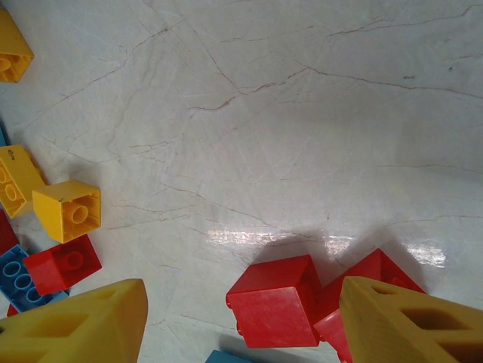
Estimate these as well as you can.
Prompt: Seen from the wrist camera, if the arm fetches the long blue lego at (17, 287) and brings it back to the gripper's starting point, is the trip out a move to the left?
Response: Yes

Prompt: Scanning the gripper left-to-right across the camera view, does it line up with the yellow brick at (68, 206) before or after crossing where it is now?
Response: Before

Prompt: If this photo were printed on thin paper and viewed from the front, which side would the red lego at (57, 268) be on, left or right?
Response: Left

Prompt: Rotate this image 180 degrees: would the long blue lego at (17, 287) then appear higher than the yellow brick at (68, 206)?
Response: Yes

